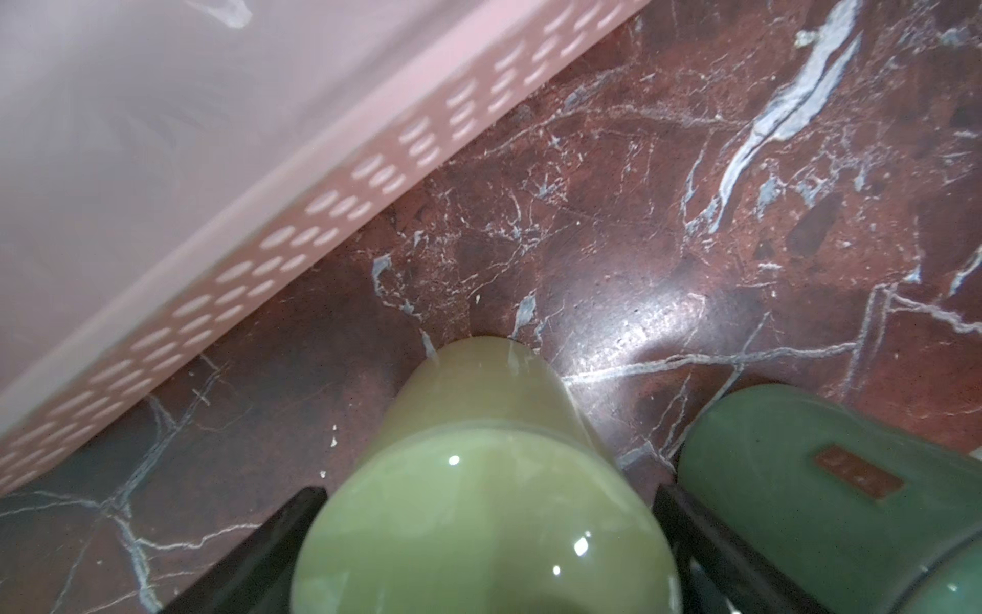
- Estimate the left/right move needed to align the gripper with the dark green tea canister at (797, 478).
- 0.098 meters to the right
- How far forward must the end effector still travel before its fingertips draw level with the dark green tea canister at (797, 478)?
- 0.012 meters
